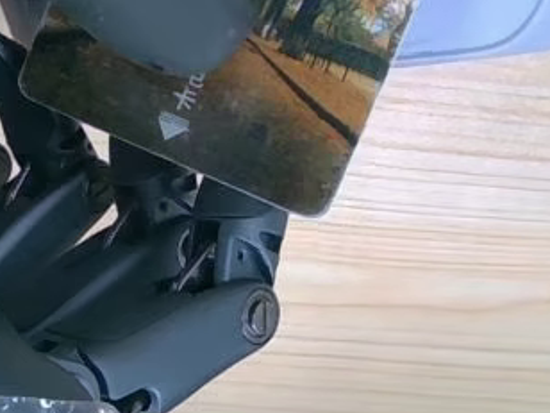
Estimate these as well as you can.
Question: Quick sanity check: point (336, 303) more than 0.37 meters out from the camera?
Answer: no

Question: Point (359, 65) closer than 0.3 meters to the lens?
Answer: yes

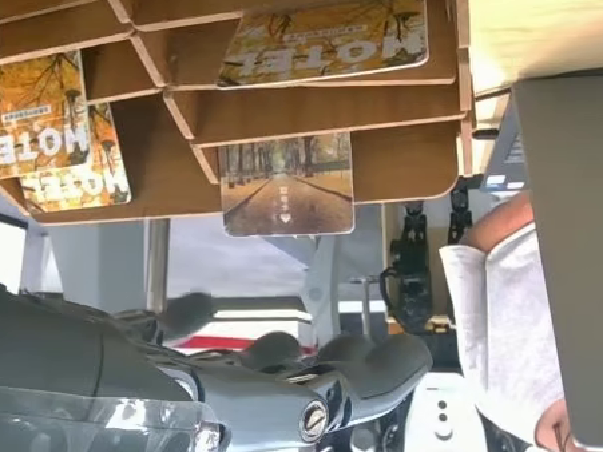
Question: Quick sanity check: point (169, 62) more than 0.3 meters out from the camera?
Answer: no

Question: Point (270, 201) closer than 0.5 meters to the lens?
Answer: yes

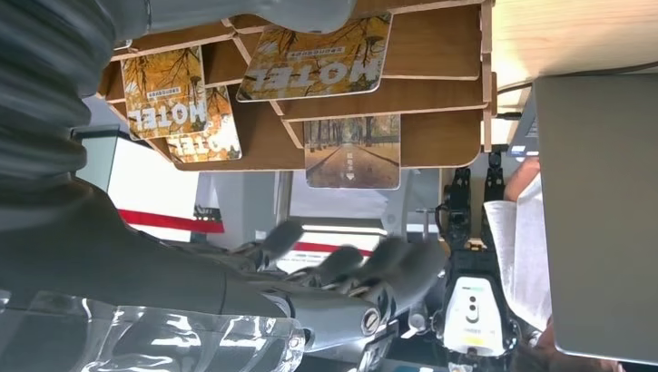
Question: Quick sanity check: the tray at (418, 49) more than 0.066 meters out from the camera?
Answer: yes

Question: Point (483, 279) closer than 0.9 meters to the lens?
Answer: no

